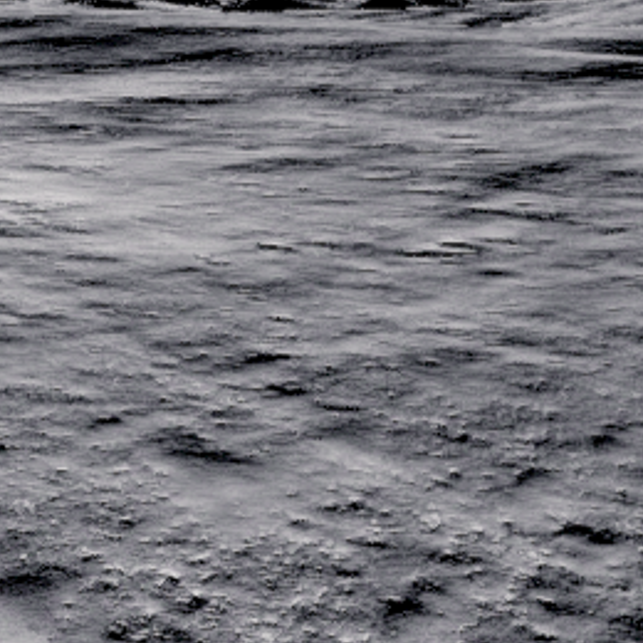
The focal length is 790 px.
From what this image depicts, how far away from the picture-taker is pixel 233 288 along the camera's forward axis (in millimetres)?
13854

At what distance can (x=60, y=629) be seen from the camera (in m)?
5.96

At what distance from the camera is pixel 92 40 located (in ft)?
226

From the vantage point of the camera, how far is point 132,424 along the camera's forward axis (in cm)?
897

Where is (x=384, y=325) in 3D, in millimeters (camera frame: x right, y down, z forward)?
(998, 68, 12590)

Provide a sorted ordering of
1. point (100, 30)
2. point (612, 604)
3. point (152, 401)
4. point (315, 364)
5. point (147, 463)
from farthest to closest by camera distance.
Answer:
1. point (100, 30)
2. point (315, 364)
3. point (152, 401)
4. point (147, 463)
5. point (612, 604)

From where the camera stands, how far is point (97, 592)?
6.36 m

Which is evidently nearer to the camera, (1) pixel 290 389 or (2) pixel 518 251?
(1) pixel 290 389

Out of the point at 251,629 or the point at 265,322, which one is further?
the point at 265,322

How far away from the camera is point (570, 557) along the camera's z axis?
24.2 ft

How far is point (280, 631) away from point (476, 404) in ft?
15.7

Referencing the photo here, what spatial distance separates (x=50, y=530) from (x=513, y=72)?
49.0 meters

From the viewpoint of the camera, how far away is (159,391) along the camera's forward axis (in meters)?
9.82

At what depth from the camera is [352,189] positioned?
2246 cm

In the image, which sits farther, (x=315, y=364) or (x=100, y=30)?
(x=100, y=30)

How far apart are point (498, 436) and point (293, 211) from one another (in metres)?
11.5

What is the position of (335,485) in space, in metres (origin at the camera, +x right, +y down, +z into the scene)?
(0.14, 1.71, 8.15)

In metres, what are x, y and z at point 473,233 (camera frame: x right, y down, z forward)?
(3.48, -2.00, 18.24)

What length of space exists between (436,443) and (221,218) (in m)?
11.1

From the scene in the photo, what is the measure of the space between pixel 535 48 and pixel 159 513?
67.6 meters

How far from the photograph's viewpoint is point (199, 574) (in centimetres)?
667

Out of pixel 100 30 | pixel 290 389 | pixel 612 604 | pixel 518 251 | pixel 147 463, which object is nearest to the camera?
pixel 612 604

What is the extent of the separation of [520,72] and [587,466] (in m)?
45.9
